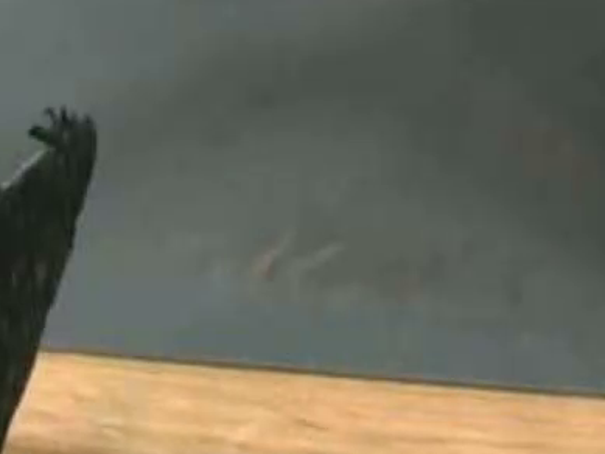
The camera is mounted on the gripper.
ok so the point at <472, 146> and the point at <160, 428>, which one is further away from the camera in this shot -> point at <472, 146>
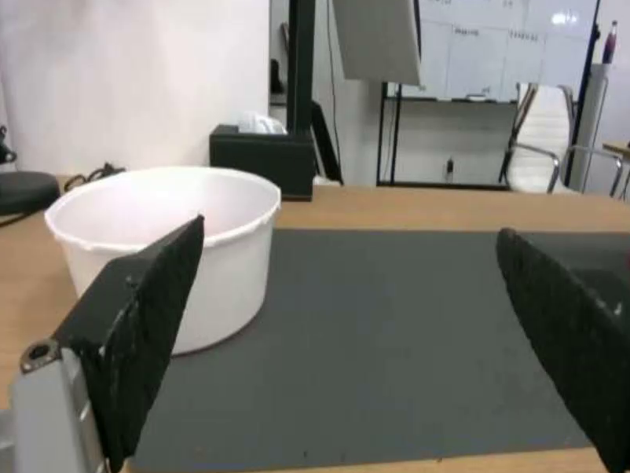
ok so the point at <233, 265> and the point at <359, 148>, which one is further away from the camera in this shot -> point at <359, 148>
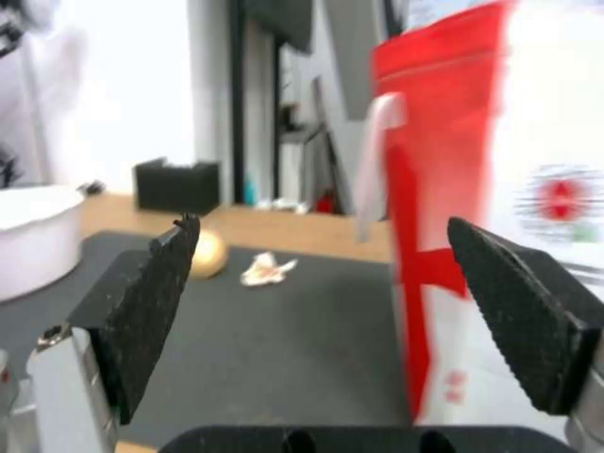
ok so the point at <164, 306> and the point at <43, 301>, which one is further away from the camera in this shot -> point at <43, 301>
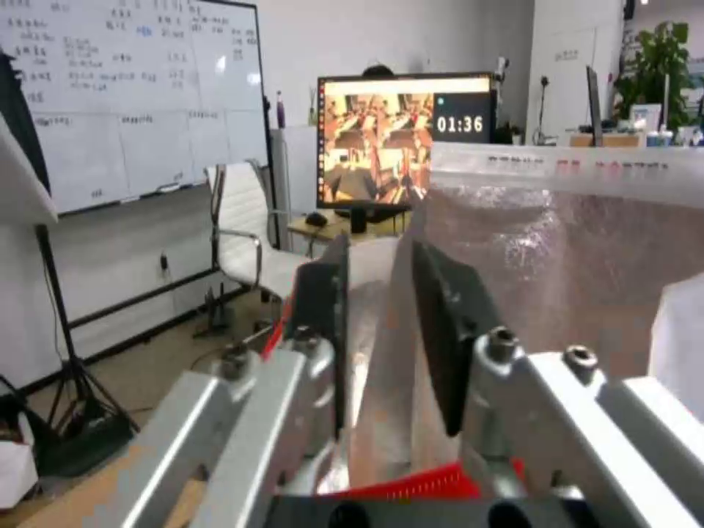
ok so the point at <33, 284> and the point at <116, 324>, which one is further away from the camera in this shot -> point at <116, 324>
